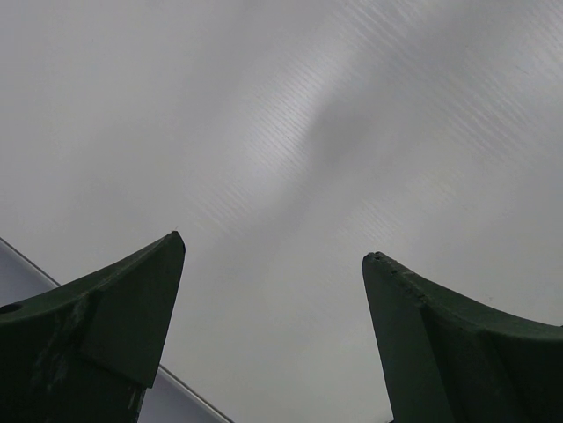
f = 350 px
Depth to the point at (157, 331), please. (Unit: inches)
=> about 4.8 in
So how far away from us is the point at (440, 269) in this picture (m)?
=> about 0.280 m
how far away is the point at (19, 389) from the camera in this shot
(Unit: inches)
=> about 2.4 in
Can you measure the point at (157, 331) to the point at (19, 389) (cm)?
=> about 6.2 cm
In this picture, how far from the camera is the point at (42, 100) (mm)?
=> about 308 mm
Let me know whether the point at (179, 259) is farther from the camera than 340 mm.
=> no
